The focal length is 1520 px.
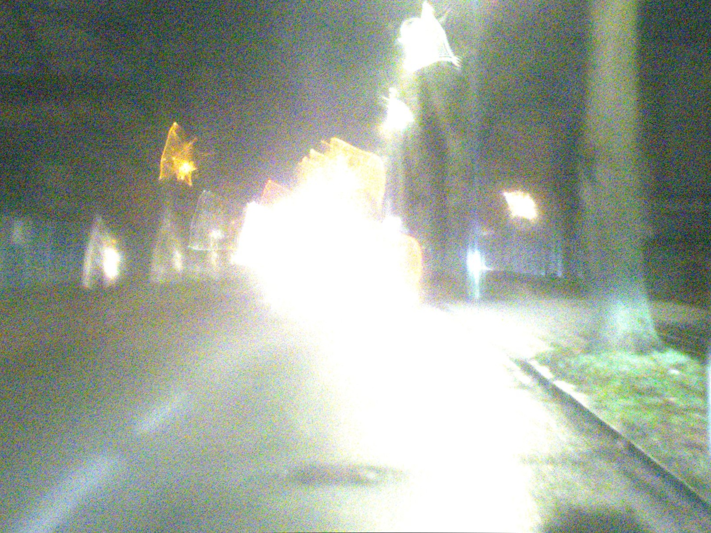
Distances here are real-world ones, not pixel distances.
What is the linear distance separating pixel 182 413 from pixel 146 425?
81cm

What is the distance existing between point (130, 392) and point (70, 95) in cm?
3072

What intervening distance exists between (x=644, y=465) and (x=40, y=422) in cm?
510

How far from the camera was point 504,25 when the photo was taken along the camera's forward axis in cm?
4003

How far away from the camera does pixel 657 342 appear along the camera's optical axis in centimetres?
1494

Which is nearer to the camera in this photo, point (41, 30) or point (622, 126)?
point (622, 126)

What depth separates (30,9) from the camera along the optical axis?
134 ft

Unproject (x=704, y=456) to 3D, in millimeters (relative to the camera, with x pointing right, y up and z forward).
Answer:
(2198, -1192, 9579)

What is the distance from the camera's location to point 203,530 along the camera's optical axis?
7930 mm

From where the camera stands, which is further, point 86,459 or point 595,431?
point 595,431

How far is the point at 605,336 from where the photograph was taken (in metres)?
15.0

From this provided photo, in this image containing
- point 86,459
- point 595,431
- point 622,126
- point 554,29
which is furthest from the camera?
point 554,29

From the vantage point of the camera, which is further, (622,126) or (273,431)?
(622,126)

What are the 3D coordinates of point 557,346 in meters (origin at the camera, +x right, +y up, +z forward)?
(2.05, -0.81, 15.43)

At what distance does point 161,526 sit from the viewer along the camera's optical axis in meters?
7.90

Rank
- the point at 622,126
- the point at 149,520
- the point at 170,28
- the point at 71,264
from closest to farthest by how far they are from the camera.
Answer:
the point at 149,520 < the point at 622,126 < the point at 170,28 < the point at 71,264

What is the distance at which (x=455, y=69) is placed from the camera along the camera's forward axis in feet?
131

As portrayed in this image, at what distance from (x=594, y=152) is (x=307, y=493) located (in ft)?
23.5

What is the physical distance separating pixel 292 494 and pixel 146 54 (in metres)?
36.4

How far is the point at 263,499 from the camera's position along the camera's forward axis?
872 cm

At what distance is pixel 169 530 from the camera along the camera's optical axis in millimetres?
7968

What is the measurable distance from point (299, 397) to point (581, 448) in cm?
381

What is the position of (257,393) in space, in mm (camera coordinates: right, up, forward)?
(-931, -1203, 14533)
